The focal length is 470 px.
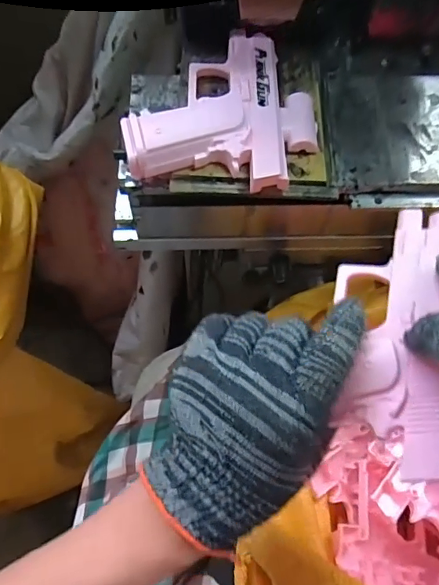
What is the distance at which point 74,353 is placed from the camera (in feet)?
4.07

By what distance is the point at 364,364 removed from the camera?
23.4 cm

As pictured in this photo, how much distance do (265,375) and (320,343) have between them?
3.0cm

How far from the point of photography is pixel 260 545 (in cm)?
31.1

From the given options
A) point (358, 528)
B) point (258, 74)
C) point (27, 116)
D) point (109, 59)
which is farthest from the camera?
point (27, 116)

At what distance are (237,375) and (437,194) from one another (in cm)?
21.3

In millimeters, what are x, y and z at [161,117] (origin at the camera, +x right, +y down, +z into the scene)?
(-37, -114, 303)

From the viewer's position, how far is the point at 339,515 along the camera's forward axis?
424 mm

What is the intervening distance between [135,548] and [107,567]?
0.051 ft

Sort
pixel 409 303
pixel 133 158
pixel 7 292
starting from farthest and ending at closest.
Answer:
pixel 7 292, pixel 133 158, pixel 409 303

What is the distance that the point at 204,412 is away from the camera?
228 mm

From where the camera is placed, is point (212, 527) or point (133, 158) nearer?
point (212, 527)

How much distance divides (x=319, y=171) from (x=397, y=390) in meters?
0.16

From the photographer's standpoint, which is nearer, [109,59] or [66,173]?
[109,59]

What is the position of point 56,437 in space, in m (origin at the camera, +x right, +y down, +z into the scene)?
(-0.276, 0.246, 0.789)

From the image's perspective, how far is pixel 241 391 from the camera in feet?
0.72

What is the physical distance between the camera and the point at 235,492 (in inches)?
8.86

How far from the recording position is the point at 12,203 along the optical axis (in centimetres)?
51.1

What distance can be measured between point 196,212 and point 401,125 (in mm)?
288

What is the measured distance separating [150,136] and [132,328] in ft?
1.76

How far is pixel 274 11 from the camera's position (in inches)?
10.30

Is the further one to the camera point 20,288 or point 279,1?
point 20,288

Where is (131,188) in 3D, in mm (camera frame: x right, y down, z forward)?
(-61, -72, 322)
